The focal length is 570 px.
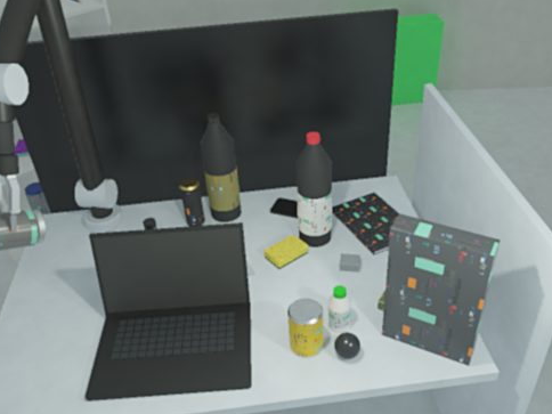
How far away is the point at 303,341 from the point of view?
1.172 meters

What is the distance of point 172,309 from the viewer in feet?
4.331

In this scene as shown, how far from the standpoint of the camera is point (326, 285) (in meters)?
1.377

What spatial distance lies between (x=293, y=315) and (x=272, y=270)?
0.931 ft

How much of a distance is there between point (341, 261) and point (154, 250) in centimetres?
45.8

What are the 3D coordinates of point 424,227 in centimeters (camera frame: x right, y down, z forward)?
(27.8, 3.8, 105.8)

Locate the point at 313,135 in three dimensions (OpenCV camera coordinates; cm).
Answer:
(8.8, -17.0, 134.6)

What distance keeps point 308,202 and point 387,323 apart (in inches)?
14.34

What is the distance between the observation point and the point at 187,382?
1.157 metres

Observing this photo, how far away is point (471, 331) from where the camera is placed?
43.52 inches

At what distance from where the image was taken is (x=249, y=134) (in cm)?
175.3

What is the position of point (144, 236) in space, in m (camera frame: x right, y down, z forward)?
(-0.290, 0.065, 1.252)

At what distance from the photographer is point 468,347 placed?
44.62 inches

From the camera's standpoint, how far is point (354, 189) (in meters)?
1.697

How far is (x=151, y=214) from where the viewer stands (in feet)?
5.423

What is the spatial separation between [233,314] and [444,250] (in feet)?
1.688

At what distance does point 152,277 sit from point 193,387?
273mm

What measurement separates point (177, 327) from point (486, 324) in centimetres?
72.6
